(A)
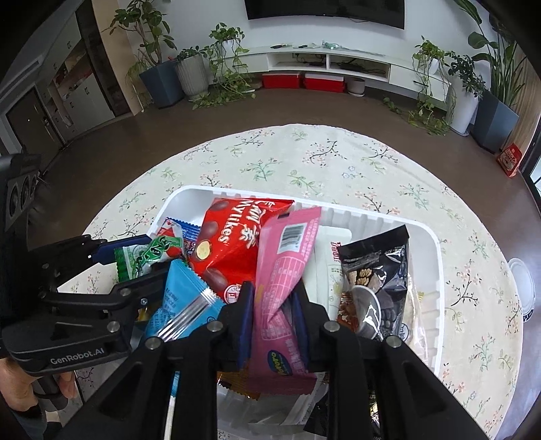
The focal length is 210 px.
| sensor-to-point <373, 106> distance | 4 ft |
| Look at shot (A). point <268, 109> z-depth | 4 ft |
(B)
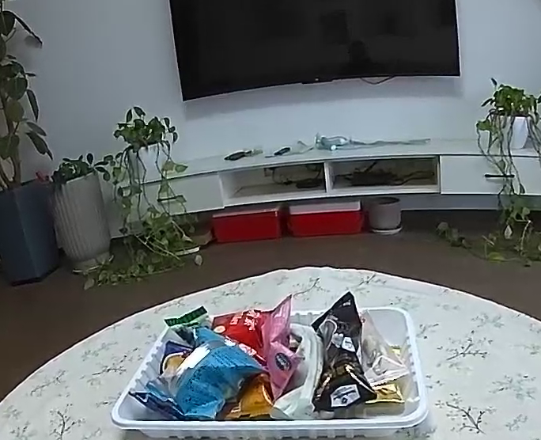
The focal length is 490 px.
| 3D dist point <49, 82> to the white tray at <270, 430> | 9 ft |
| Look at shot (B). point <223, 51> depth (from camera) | 8 ft |
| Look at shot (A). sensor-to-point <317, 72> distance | 4 ft |
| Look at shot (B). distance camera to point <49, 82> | 8 ft |
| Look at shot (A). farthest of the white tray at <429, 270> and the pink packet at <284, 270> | The white tray |
